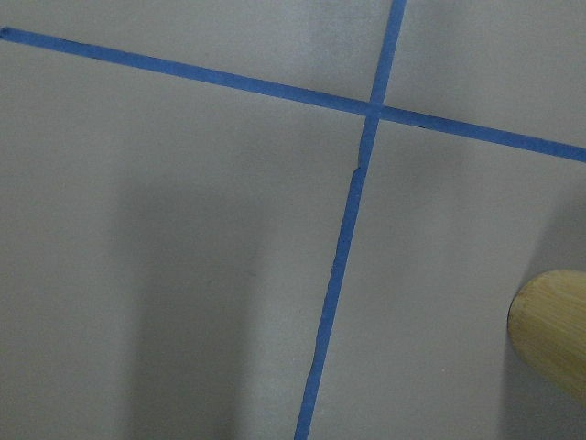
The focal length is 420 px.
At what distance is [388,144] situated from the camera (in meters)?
0.313

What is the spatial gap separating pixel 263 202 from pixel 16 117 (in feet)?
0.648

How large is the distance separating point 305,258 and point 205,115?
130mm

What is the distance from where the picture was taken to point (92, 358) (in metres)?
0.326

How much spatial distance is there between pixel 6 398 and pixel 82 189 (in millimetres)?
175

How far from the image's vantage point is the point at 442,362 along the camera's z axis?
32.0cm

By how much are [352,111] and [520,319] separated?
19.3cm

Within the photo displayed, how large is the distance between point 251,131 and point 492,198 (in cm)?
18.5

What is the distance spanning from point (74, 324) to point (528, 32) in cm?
40.3

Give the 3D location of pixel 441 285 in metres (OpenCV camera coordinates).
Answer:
(0.111, 0.050, 0.317)

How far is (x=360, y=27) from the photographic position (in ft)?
1.017

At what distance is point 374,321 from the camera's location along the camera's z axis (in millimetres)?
320

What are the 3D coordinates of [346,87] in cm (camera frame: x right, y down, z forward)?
(3.9, -9.7, 31.2)

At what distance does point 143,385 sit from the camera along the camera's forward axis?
12.84 inches

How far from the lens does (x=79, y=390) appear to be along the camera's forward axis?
327mm

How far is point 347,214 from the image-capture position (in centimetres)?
31.7

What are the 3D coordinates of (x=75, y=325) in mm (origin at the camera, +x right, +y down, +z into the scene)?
(-168, 82, 325)

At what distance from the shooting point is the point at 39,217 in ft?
1.056
